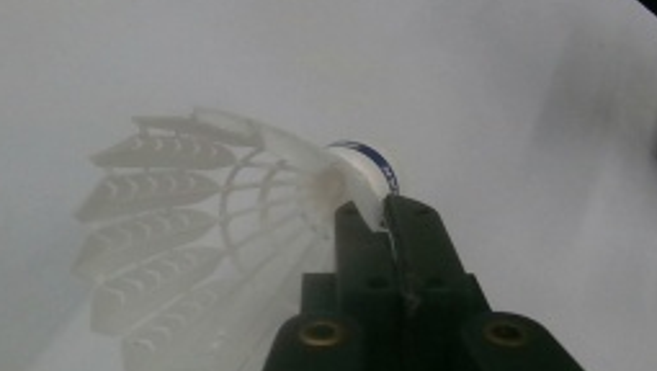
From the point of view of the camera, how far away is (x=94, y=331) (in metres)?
0.18

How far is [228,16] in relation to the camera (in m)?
0.27

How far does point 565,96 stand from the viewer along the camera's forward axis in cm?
34.5

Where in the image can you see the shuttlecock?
[207, 220]

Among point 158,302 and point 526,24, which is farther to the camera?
point 526,24

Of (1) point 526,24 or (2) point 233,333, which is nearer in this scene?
(2) point 233,333

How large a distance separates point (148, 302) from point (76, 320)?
0.079 feet

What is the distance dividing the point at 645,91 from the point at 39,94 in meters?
0.37

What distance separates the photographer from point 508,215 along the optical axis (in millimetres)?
281

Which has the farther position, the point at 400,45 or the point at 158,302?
the point at 400,45

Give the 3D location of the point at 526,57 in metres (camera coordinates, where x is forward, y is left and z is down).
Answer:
(0.347, -0.122, -0.078)

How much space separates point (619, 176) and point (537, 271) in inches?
4.07

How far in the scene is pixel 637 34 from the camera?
1.352 feet

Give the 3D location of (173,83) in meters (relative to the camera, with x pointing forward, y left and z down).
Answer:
(0.239, 0.066, -0.043)

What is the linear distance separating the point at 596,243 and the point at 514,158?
0.207 feet

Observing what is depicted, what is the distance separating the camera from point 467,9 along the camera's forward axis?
1.137 ft

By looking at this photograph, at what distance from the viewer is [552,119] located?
33.0 centimetres

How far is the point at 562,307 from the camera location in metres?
0.27
